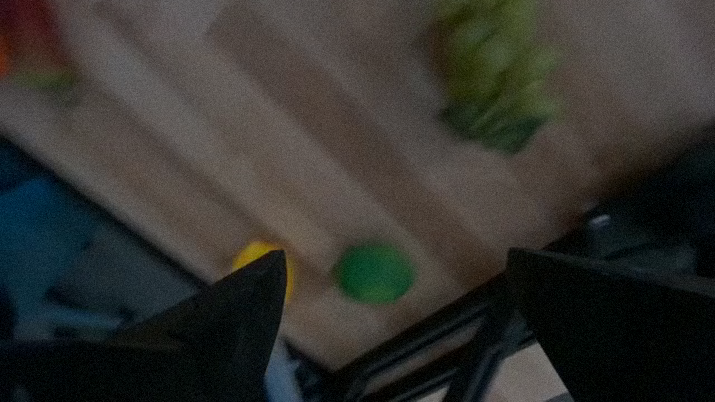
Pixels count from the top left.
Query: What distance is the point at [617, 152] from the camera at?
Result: 26.9 centimetres
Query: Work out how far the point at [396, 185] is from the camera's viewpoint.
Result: 29.4 centimetres
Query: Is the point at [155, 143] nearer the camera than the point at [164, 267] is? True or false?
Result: true
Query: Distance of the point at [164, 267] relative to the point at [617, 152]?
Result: 40.4 centimetres
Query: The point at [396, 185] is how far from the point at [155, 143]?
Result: 19.7 centimetres
